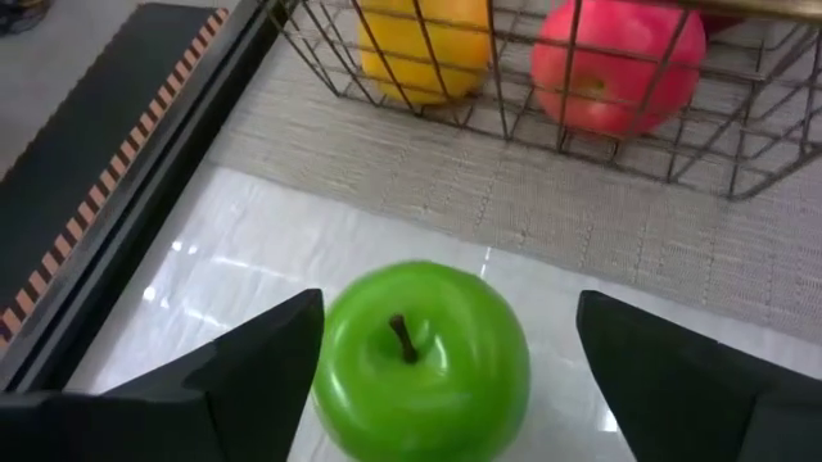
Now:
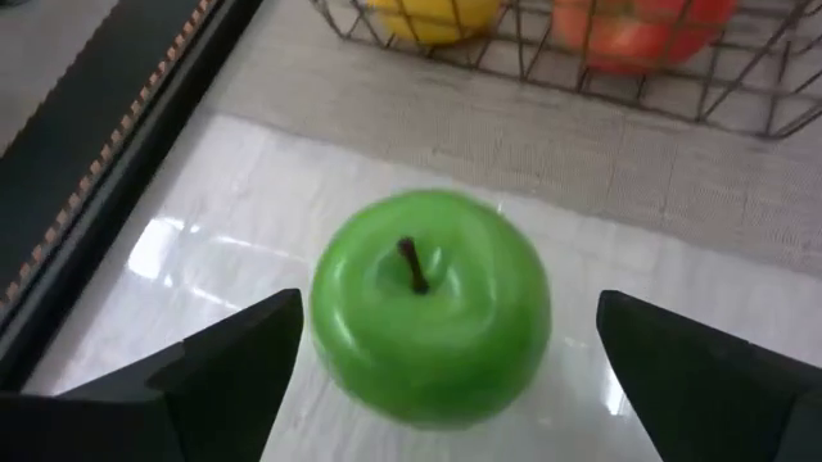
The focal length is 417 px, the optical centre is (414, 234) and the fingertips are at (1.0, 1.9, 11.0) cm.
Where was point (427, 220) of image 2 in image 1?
[416, 295]
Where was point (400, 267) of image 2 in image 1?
[391, 339]
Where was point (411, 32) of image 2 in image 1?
[401, 95]
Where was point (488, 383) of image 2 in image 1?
[472, 447]
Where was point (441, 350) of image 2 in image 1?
[428, 416]
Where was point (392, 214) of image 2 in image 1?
[385, 287]
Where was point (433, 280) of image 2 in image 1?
[422, 348]
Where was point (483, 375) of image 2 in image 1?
[467, 440]
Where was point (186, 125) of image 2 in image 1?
[192, 176]
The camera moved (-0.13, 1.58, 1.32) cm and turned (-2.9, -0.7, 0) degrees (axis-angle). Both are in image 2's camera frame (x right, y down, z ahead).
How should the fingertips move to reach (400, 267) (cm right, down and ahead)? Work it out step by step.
Same point in image 1: (391, 339)
Lens distortion: small
Corrected for the turn = (391, 339) rotated by (2.9, 0.7, 0) degrees = (396, 317)
Parallax in y = 317 - 267 = 50 px
Pixels from centre = 317 - 234 = 83 px
Depth = (focal length * move down - pixels from centre * move ahead) / parallax = (417 * 1.58 - 83 * 1.32) / 50 = (658.86 - 109.56) / 50 = 549.3 / 50 = 11.0 cm
Right of the camera = (x - centre x) * depth / focal length = (400 - 414) * 11.0 / 417 = -0.4 cm
Down from the camera = (y - centre y) * depth / focal length = (267 - 234) * 11.0 / 417 = 0.9 cm
Offset = (right, down, depth) - fingertips = (-0.4, 0.9, 11.0) - (1.0, 1.9, 11.0) = (-1.4, -1.0, 0.0) cm
Between the fingers? yes
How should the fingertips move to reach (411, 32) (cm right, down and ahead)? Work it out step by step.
Same point in image 1: (401, 95)
Lens distortion: small
Corrected for the turn = (401, 95) rotated by (2.9, 0.7, 0) degrees = (406, 71)
Parallax in y = 71 - 32 = 39 px
Pixels from centre = 71 - 234 = -163 px
Depth = (focal length * move down - pixels from centre * move ahead) / parallax = (417 * 1.58 - (-163) * 1.32) / 39 = (658.86 - (-215.16)) / 39 = 874.02 / 39 = 22.4 cm
Right of the camera = (x - centre x) * depth / focal length = (411 - 414) * 22.4 / 417 = -0.2 cm
Down from the camera = (y - centre y) * depth / focal length = (32 - 234) * 22.4 / 417 = -10.9 cm
Offset = (right, down, depth) - fingertips = (-0.2, -10.9, 22.4) - (1.0, 1.9, 11.0) = (-1.2, -12.8, 11.4) cm
Between the fingers? no
